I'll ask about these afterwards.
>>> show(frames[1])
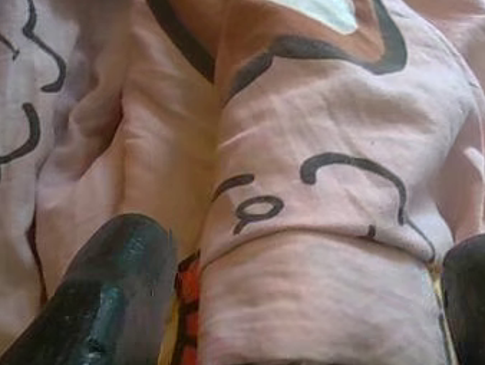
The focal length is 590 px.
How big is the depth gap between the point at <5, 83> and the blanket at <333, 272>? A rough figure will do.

Approx. 10 cm

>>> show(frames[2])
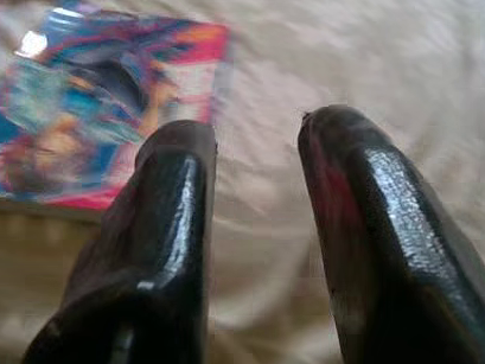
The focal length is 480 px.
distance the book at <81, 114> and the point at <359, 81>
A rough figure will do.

Approx. 22 cm

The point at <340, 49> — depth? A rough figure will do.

Approx. 41 cm

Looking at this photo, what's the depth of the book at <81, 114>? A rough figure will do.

Approx. 32 cm

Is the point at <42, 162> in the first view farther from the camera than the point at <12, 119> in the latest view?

No

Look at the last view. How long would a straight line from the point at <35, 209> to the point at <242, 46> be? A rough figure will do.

Approx. 22 cm

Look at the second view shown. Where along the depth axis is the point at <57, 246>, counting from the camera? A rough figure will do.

Approx. 27 cm

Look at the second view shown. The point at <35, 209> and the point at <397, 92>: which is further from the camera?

The point at <397, 92>

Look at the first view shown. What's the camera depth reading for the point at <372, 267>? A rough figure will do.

Approx. 16 cm

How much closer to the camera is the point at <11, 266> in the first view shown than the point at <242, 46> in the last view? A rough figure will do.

17 cm

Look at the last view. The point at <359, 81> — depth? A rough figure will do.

Approx. 38 cm

